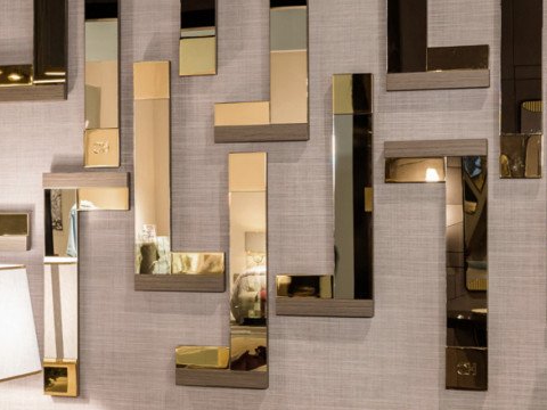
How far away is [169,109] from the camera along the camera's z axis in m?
1.82

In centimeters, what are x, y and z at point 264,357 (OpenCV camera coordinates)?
(-2, 36, 175)

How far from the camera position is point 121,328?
1.85m

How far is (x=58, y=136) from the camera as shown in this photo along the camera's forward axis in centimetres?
190

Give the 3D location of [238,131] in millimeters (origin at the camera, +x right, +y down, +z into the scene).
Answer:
(-84, -178, 1780)

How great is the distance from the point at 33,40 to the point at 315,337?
1039 millimetres

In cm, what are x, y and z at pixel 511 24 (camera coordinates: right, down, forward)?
(54, -41, 165)

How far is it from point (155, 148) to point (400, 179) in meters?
0.61

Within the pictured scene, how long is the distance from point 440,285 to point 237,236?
1.61ft

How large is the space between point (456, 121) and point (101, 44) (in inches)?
35.1

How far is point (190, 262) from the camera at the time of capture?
5.94 feet

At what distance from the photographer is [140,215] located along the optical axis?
183 cm

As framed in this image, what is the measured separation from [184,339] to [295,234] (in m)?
0.38

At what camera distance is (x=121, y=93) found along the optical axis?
1.87 metres

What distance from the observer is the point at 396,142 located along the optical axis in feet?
5.55

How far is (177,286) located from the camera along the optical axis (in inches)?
71.3

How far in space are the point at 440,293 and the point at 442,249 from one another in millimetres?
99

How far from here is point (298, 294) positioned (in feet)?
5.71
